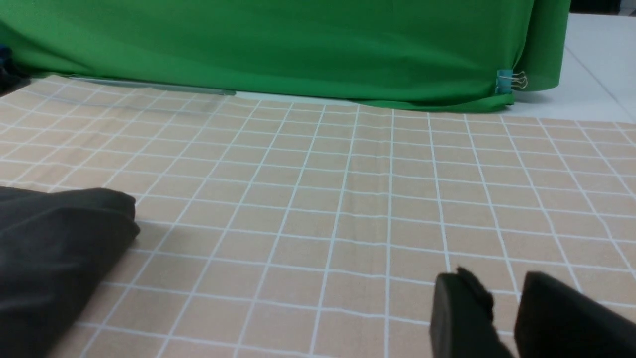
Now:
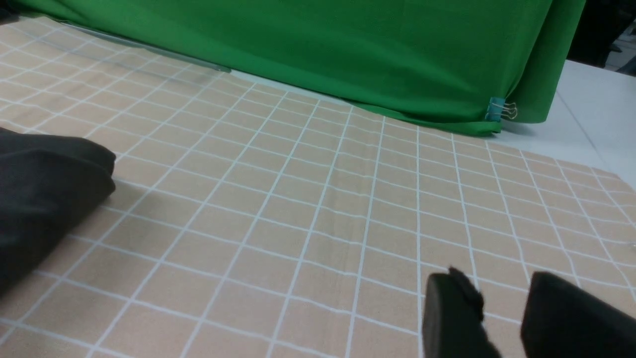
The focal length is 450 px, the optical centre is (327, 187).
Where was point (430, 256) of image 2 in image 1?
[457, 244]
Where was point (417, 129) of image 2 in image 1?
[428, 116]
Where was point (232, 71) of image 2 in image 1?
[237, 93]
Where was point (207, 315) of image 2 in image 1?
[243, 340]
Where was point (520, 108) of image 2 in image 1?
[530, 76]
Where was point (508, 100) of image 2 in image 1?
[515, 70]
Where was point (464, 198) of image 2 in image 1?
[485, 178]
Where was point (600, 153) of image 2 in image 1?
[623, 106]
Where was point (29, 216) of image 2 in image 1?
[60, 273]
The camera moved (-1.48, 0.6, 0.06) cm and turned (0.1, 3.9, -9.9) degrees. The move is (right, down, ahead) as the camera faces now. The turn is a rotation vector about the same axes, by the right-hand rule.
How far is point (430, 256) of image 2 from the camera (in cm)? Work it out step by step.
In image 1: (457, 244)
Lens distortion: small
With the camera's turn undone = (457, 244) rotated by (-0.1, -3.9, 9.9) degrees = (413, 262)
Shift in x = 413 - 430 = -17 px
Pixels from centre = 413 - 327 = 86 px
Depth = (focal length * move right - pixels from centre * move ahead) / shift = (450 * (-1.48) - 86 * 0.06) / (-17) = (-666 - 5.16) / (-17) = -671.16 / (-17) = 39.5 cm
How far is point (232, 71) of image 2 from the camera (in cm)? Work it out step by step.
In image 1: (237, 93)
Lens distortion: small
With the camera's turn undone = (237, 93) rotated by (-0.1, -3.9, 9.9) degrees = (223, 75)
Shift in x = 223 - 232 = -9 px, too small to triangulate
Estimated depth: about 64.6 cm
